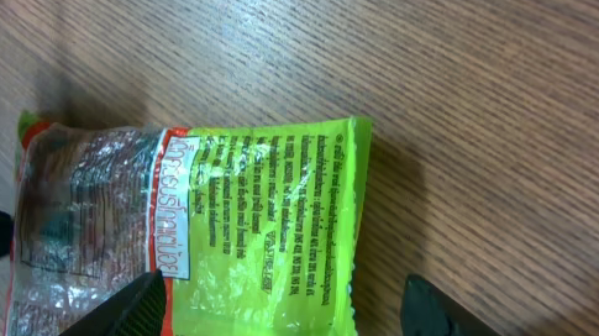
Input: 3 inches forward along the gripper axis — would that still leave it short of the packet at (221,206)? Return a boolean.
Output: false
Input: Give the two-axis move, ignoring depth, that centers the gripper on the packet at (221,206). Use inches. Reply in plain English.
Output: Shift 0.7 inches left and 0.1 inches up.
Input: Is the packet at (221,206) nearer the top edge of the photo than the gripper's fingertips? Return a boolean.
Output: True.
